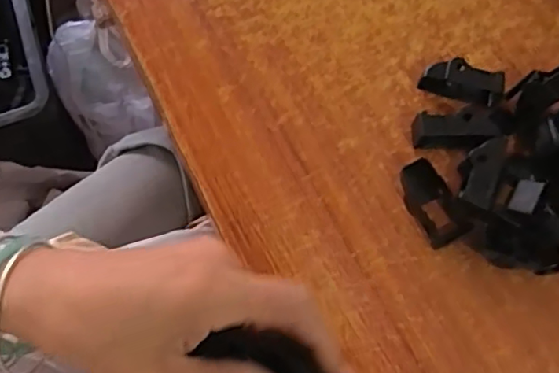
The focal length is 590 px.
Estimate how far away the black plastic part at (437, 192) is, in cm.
34.5
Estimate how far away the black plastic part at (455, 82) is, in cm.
37.9
